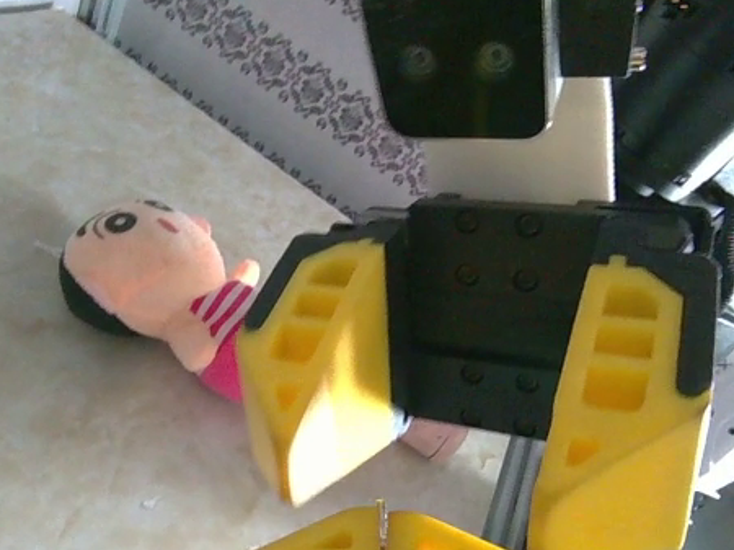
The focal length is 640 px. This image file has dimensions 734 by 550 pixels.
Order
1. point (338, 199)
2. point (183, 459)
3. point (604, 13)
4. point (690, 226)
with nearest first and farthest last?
point (604, 13), point (690, 226), point (183, 459), point (338, 199)

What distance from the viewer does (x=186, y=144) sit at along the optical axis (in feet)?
2.333

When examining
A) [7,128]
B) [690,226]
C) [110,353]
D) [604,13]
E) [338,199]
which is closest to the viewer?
[604,13]

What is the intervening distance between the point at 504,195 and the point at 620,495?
0.097 meters

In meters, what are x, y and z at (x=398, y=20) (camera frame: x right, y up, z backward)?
(0.007, 0.057, -0.147)

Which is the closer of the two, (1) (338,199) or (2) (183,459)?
(2) (183,459)

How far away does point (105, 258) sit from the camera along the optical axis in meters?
0.417

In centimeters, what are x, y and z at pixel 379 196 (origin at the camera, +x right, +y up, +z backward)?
(1.6, 9.8, -82.1)

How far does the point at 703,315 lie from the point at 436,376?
8.2cm

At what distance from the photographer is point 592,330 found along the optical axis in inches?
4.92

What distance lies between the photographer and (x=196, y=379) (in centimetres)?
48.1

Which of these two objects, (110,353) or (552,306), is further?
(110,353)

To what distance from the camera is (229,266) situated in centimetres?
59.4

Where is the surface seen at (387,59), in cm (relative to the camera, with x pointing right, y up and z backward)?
(0.5, 5.1, -15.4)

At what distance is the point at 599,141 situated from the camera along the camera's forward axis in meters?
0.164

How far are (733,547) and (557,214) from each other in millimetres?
675

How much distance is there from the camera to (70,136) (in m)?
0.623

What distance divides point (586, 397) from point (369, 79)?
0.699 metres

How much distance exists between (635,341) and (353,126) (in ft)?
2.315

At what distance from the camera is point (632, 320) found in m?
0.125

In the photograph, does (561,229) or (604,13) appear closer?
(604,13)

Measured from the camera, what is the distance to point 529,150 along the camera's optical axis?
0.562ft

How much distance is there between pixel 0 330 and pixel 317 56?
1.627 feet
